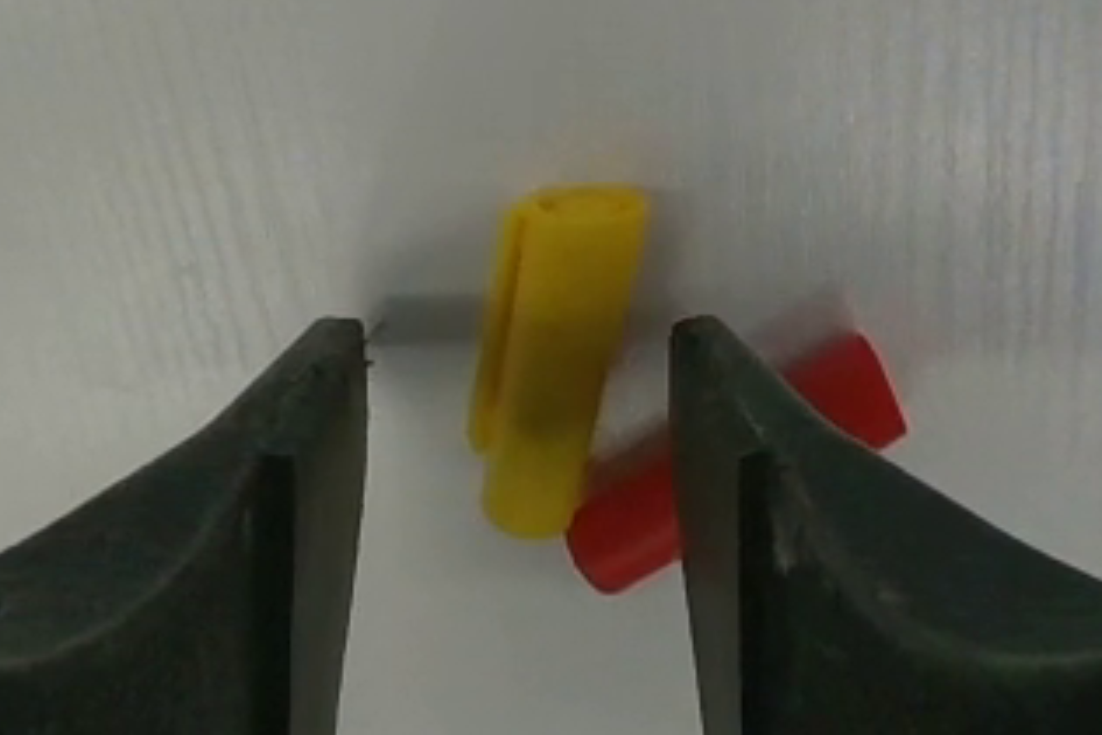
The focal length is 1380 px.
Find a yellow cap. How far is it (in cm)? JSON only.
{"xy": [568, 243], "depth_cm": 14.1}
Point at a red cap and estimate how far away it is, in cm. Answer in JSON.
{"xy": [624, 533], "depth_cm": 15.6}
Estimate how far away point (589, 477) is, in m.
0.159
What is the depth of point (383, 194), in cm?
14.7
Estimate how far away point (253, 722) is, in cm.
8.9
